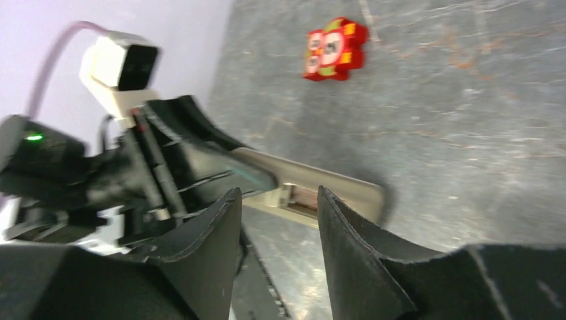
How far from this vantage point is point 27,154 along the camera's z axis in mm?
216

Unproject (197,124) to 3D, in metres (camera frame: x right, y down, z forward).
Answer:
(-0.077, -0.033, 0.264)

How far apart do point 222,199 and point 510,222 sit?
0.16m

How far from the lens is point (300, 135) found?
332mm

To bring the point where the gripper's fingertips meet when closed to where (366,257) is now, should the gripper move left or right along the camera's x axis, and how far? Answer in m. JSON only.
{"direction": "right", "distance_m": 0.021}

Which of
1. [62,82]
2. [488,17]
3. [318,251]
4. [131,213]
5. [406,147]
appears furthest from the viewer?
[62,82]

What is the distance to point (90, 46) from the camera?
541mm

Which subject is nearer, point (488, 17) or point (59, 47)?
point (488, 17)

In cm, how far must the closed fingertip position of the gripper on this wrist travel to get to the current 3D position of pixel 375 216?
11.0

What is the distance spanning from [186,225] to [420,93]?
0.628 feet

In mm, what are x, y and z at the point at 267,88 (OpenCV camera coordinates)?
(-20, -101, 403)

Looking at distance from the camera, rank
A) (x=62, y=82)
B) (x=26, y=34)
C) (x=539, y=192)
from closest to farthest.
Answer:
(x=539, y=192) < (x=26, y=34) < (x=62, y=82)

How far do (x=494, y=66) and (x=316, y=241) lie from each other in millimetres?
210

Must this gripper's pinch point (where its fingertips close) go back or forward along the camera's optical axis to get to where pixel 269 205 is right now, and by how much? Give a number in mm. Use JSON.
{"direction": "forward", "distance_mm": 89}

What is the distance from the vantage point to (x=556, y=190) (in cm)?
14.7

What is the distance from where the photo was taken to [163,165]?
0.23m

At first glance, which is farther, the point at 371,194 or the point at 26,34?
the point at 26,34

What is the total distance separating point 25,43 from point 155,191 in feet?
1.61

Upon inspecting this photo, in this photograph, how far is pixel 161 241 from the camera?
3.18 inches

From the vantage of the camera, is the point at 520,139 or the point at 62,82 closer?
the point at 520,139

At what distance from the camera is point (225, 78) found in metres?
0.54

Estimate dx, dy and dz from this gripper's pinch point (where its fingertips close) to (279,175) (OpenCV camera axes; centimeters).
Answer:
(0.0, -0.5, 8.4)

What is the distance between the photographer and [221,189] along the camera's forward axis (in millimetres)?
239

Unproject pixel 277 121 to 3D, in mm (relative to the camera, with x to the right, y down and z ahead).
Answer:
(-5, -50, 375)

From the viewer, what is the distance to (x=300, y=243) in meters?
0.32

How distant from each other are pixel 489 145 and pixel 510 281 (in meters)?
0.17

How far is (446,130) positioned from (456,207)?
0.05 metres
